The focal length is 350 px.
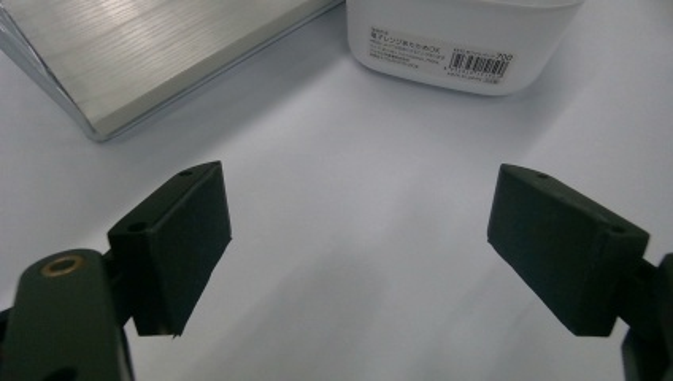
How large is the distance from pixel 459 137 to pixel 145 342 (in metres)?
0.164

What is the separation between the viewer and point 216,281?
0.140m

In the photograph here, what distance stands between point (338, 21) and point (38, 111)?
0.184 meters

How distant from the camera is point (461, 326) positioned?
0.127 metres

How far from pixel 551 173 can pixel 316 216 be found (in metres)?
0.111

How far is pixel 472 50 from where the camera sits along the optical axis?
0.521 ft

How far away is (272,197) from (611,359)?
14.3cm

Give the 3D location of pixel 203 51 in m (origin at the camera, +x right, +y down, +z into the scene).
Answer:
(-0.074, -0.077, 0.191)

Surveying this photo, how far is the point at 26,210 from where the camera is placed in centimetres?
16.0

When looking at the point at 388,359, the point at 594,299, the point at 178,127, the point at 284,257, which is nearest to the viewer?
the point at 594,299

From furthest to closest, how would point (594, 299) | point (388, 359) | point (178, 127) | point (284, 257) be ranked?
point (178, 127)
point (284, 257)
point (388, 359)
point (594, 299)

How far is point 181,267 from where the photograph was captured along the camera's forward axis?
0.077 meters

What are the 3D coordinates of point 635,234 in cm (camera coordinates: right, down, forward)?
(5.9, 0.8, 6.7)

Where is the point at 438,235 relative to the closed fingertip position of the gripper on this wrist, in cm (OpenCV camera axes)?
(3.3, 1.7, 3.5)

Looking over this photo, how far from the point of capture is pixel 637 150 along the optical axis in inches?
6.51

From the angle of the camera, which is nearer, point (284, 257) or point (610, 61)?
point (284, 257)

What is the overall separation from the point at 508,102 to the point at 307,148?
0.111 meters

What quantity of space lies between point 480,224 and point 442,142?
0.153 feet

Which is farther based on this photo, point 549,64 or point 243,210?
point 549,64

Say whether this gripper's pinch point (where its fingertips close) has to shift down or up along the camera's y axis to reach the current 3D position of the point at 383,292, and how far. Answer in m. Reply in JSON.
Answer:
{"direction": "down", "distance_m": 0.038}

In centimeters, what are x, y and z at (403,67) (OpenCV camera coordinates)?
(3.5, -6.5, 18.1)

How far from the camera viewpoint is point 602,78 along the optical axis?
0.190 m

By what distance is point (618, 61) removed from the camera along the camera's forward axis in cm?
19.7

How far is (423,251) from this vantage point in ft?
0.468

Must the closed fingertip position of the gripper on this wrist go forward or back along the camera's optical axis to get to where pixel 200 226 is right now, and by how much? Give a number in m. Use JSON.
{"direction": "back", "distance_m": 0.025}

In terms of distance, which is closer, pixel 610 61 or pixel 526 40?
pixel 526 40

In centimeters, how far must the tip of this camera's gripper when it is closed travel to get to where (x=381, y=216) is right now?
4.2
